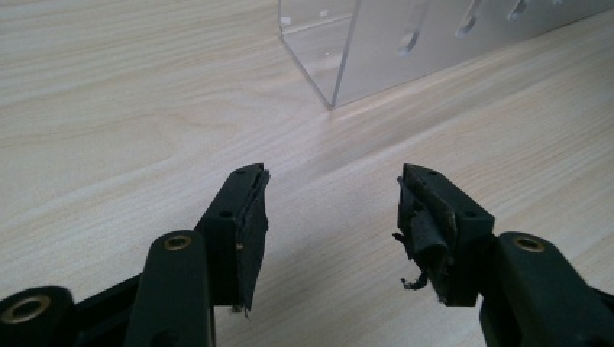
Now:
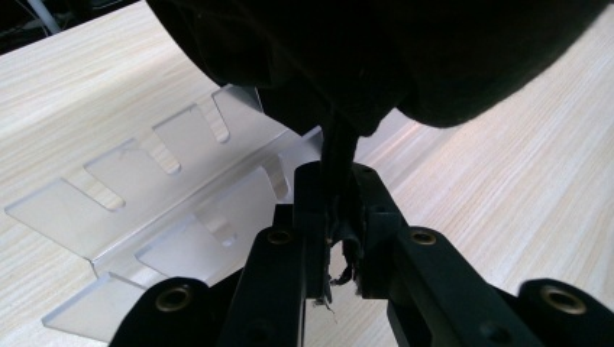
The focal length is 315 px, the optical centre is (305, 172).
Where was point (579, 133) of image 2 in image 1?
out of view
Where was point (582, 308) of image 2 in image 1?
on the gripper
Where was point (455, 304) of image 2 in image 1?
on the gripper
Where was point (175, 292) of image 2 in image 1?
on the gripper
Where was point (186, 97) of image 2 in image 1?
out of view
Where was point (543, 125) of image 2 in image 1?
out of view
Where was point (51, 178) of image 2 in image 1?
out of view
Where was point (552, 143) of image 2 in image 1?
out of view
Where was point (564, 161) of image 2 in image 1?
out of view
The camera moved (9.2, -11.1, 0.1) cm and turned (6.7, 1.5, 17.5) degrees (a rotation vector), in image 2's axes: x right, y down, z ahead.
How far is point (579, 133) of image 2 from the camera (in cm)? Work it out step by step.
Match in image 1: out of view, so can't triangulate
Depth ≈ 24.9 cm
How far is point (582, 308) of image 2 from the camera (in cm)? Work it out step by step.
Match in image 1: it moves with the camera, so can't triangulate
Depth ≈ 5.5 cm
